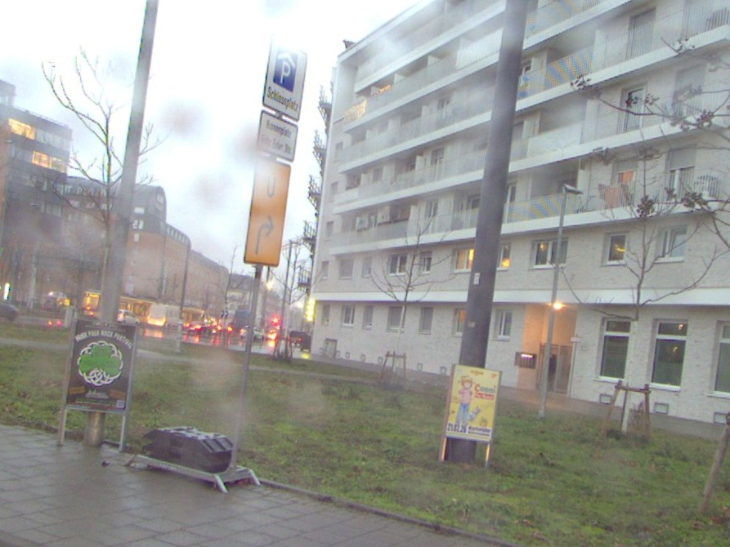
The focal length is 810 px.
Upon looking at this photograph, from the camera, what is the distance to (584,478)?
33.5 feet

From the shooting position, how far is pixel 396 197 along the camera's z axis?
48.1 m

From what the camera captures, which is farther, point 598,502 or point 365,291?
point 365,291

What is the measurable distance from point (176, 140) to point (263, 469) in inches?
128

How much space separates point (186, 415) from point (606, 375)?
23.8m

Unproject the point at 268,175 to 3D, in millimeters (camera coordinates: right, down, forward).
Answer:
(-838, -808, 7080)

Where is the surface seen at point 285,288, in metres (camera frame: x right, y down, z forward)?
(-0.71, 0.14, 7.17)

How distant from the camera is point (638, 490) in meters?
9.72

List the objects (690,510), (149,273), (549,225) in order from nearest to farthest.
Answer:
(149,273) → (690,510) → (549,225)

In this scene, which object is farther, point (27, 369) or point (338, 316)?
point (338, 316)

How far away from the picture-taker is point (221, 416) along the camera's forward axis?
12.2 meters

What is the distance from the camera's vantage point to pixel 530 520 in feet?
23.9

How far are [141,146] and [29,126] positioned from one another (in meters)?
10.5

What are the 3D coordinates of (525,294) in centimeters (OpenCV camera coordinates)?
(713, 93, 3627)

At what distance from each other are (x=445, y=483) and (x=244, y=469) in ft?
8.53

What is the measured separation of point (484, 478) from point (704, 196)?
4020 mm

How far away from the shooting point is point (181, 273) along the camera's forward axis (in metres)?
6.97

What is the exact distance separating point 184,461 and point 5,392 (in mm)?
5138

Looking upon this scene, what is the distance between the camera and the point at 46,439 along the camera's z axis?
8.13 meters

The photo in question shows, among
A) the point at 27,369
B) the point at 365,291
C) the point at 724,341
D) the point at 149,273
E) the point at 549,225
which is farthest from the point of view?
the point at 365,291

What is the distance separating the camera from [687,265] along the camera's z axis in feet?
93.1

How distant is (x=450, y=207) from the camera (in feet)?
142

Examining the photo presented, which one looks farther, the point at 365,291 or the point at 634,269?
the point at 365,291
